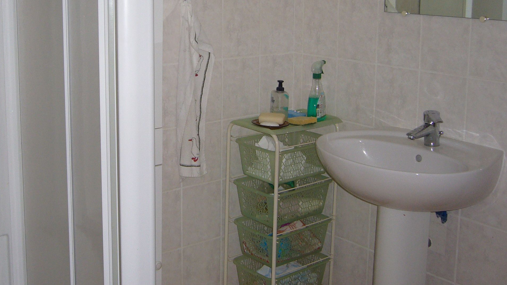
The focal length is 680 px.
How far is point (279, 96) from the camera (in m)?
2.594
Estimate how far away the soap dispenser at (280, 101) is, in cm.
262.6
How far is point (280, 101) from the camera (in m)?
2.594
